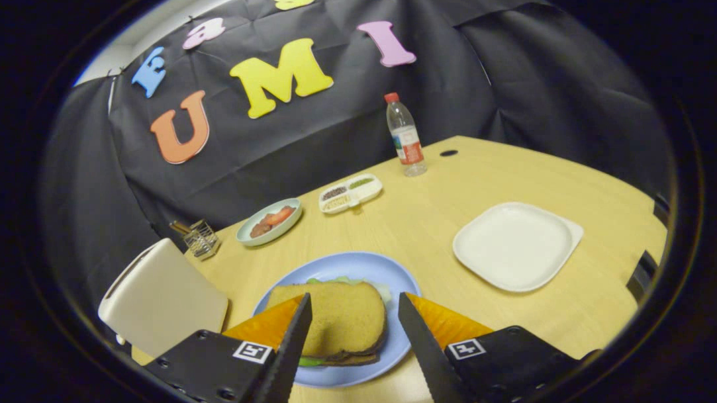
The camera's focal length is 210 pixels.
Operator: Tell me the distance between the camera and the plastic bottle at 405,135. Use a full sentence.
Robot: The estimated depth of the plastic bottle at 405,135 from the camera is 47.8 centimetres.
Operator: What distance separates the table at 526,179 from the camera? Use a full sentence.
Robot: The distance between the lens and the table at 526,179 is 33.9 centimetres.
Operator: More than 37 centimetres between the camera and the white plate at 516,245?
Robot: no
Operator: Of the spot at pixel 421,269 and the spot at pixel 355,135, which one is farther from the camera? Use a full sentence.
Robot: Of the spot at pixel 355,135 and the spot at pixel 421,269, the one farther from the camera is the spot at pixel 355,135.
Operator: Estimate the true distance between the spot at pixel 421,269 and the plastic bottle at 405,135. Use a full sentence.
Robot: The distance of the spot at pixel 421,269 from the plastic bottle at 405,135 is about 36.0 centimetres.
